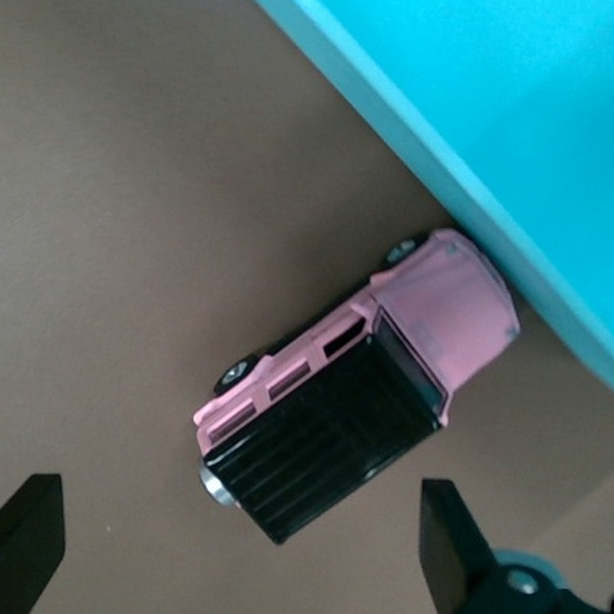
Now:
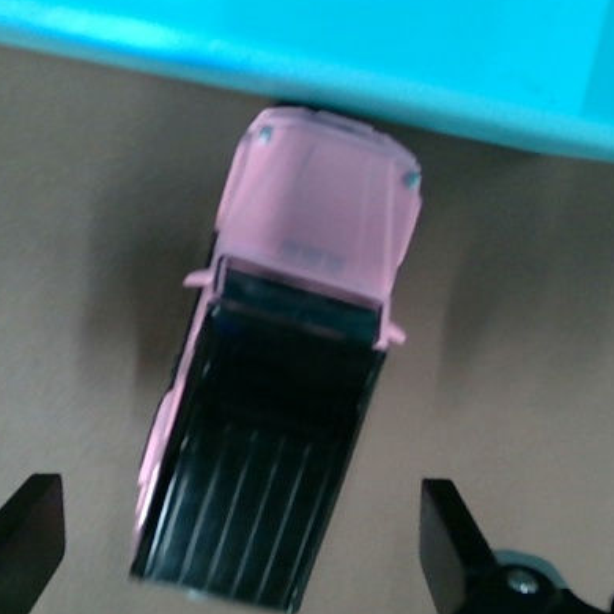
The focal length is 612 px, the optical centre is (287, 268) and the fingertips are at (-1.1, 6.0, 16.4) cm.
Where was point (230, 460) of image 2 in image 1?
[314, 429]
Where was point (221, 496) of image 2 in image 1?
[293, 447]
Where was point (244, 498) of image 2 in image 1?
[304, 456]
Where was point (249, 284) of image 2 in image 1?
[386, 332]
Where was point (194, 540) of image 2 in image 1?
[258, 463]
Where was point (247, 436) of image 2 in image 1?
[333, 422]
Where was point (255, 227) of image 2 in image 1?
[409, 301]
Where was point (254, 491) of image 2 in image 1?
[312, 455]
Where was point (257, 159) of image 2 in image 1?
[435, 261]
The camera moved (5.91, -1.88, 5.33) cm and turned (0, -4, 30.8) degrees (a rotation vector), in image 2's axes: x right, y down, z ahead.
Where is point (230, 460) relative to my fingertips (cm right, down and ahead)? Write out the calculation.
Same point in image 1: (314, 429)
Lens distortion: small
With the camera's turn undone = (314, 429) rotated by (0, 4, -30.8) degrees = (435, 382)
Parallax in x = 435 - 230 = 205 px
Pixels from centre = 435 - 287 = 148 px
Depth = (focal length × move right - pixels from centre × move ahead) / parallax = (612 × 5.91 - 148 × 5.33) / 205 = (3616.92 - 788.84) / 205 = 2828.08 / 205 = 13.8 cm
Right of the camera = (x - centre x) × depth / focal length = (230 - 287) × 13.8 / 612 = -1.3 cm
Down from the camera = (y - centre y) × depth / focal length = (460 - 268) × 13.8 / 612 = 4.3 cm
Offset = (right, down, depth) - fingertips = (-1.3, 4.3, 13.8) - (-1.1, 6.0, 16.4) = (-0.2, -1.7, -2.6) cm
Would the fingertips close on that exact spot? no
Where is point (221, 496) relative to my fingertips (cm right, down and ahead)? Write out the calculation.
Same point in image 1: (293, 447)
Lens distortion: small
With the camera's turn undone = (293, 447) rotated by (0, 4, -30.8) degrees = (426, 409)
Parallax in x = 426 - 221 = 205 px
Pixels from centre = 426 - 287 = 139 px
Depth = (focal length × move right - pixels from centre × move ahead) / parallax = (612 × 5.91 - 139 × 5.33) / 205 = (3616.92 - 740.87) / 205 = 2876.05 / 205 = 14.0 cm
Right of the camera = (x - centre x) × depth / focal length = (221 - 287) × 14.0 / 612 = -1.5 cm
Down from the camera = (y - centre y) × depth / focal length = (496 - 268) × 14.0 / 612 = 5.2 cm
Offset = (right, down, depth) - fingertips = (-1.5, 5.2, 14.0) - (-1.1, 6.0, 16.4) = (-0.4, -0.8, -2.4) cm
Would the fingertips close on that exact spot? yes
